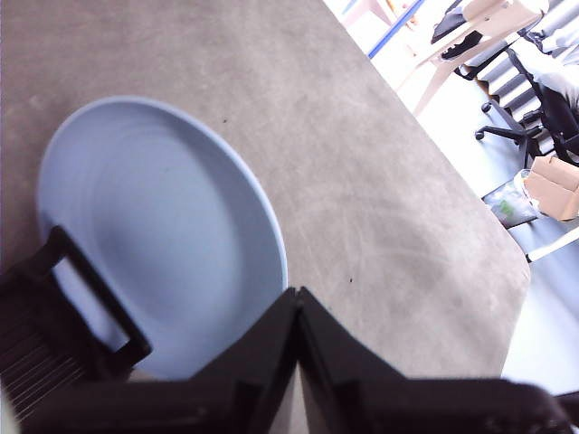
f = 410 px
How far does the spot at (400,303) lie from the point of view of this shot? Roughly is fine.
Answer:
52 cm.
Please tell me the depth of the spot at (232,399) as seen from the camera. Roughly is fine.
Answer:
5 cm.
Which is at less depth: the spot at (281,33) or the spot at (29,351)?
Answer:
The spot at (29,351).
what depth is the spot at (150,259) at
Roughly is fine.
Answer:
30 cm.
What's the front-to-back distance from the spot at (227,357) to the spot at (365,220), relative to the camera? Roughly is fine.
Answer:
46 cm.
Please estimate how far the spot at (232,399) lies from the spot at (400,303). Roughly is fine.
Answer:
49 cm.
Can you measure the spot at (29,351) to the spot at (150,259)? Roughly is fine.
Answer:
10 cm.
